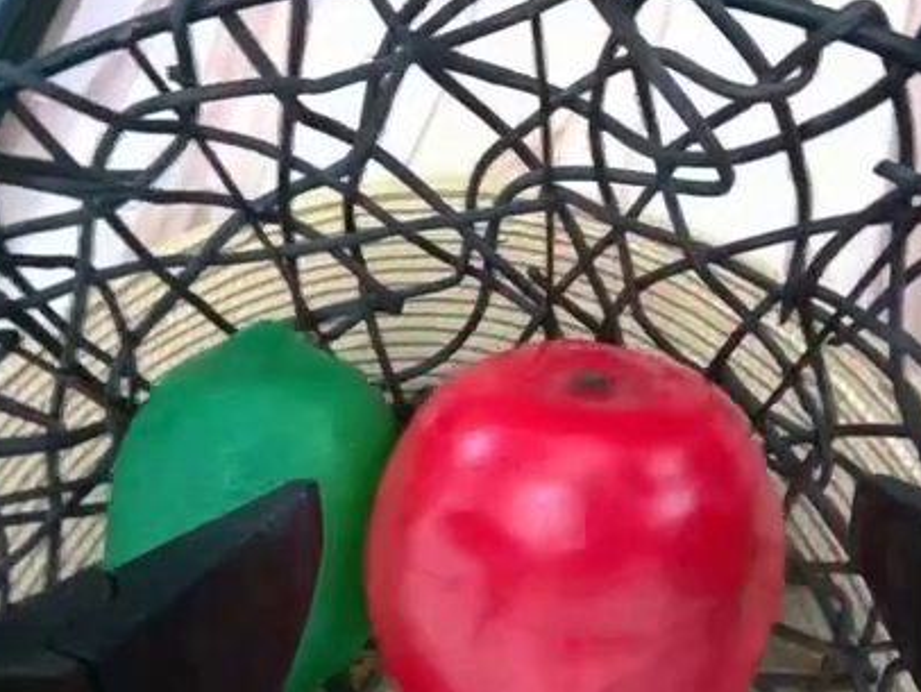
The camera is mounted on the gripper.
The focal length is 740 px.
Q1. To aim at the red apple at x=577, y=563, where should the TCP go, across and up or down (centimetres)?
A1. 0.1 centimeters left and 1.2 centimeters down

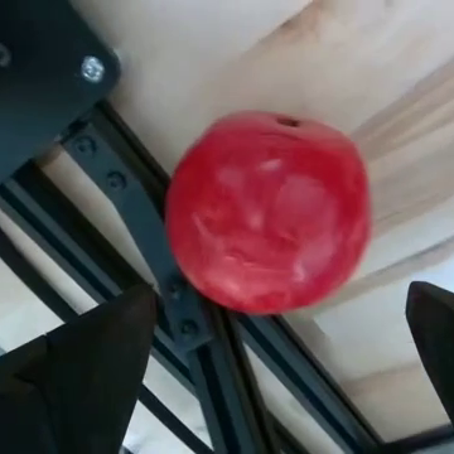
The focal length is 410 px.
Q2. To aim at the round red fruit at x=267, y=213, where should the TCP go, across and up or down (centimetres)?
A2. 0.2 centimeters left and 1.2 centimeters up

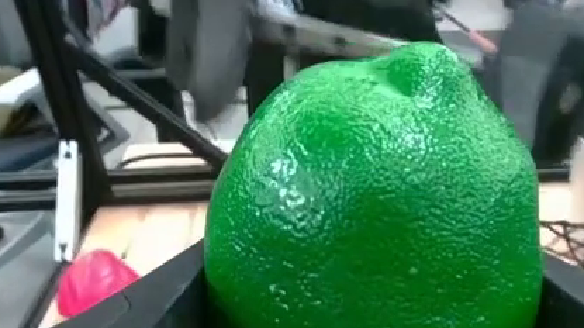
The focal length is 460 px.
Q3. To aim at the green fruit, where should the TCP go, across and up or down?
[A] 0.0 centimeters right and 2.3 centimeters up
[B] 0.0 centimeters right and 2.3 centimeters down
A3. [A] 0.0 centimeters right and 2.3 centimeters up

